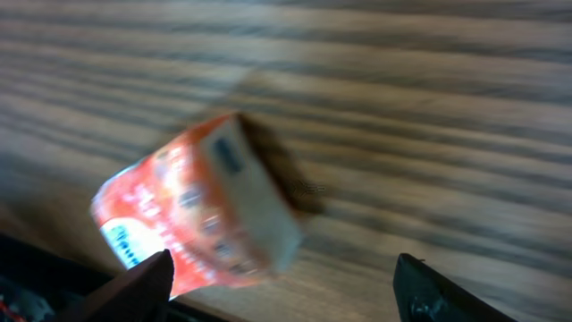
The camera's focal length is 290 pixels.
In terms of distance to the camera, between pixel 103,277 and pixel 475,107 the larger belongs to pixel 103,277.
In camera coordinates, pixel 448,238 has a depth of 0.097m.
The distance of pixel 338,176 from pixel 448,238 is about 0.042m.
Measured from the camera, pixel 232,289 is 0.159m away.
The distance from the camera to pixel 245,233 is 0.094m.
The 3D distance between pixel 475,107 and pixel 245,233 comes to 0.075m.
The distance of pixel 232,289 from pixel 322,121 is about 0.114m.
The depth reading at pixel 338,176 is 0.100m.
